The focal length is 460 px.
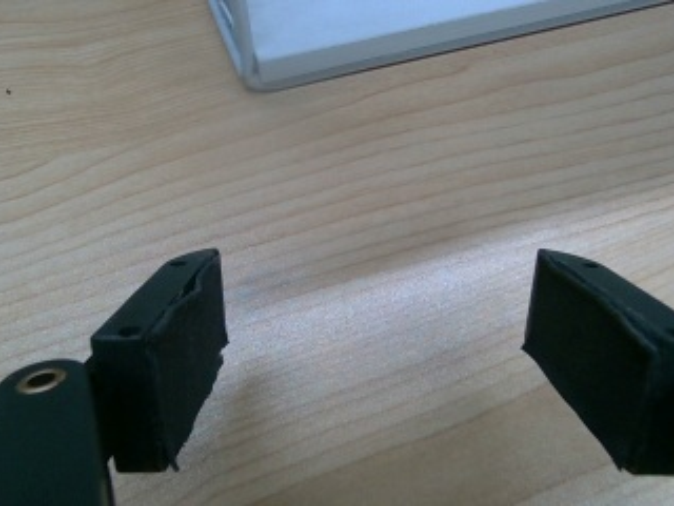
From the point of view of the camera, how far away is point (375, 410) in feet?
0.37

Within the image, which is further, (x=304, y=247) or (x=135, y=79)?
(x=135, y=79)

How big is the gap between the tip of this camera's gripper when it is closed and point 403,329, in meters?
0.02

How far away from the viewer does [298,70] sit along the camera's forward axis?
0.542ft

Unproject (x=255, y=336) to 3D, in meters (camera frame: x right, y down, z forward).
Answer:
(-0.022, 0.022, 0.121)

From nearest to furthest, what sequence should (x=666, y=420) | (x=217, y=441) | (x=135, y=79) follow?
(x=666, y=420) < (x=217, y=441) < (x=135, y=79)

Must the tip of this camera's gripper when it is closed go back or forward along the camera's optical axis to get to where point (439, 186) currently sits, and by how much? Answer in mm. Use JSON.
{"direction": "forward", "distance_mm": 36}

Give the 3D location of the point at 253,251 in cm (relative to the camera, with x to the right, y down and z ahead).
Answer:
(-2.5, 0.0, 13.5)

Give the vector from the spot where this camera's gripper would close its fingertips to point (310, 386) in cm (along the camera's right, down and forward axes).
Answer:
(-1.5, 2.6, 0.1)

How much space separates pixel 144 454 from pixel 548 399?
9.4 centimetres

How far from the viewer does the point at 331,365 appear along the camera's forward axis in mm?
118

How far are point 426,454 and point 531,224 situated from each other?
0.254ft

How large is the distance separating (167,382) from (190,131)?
11.1 cm

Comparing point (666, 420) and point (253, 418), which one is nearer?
point (666, 420)

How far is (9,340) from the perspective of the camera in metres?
0.12

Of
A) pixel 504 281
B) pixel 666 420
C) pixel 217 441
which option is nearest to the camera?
pixel 666 420

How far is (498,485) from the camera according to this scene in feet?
0.34

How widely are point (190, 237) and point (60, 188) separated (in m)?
0.05

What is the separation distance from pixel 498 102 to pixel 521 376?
0.10 meters

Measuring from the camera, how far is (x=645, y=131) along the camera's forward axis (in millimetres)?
166

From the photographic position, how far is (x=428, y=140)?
16.1 centimetres

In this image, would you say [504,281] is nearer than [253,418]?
No

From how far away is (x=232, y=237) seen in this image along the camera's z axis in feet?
0.45

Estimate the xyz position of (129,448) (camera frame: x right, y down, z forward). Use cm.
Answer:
(-3.3, 3.1, 7.1)

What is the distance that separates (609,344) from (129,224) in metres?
0.13

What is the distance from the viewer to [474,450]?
10.8cm

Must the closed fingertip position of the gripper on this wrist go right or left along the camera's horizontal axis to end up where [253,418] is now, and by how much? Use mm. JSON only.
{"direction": "left", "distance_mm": 28}
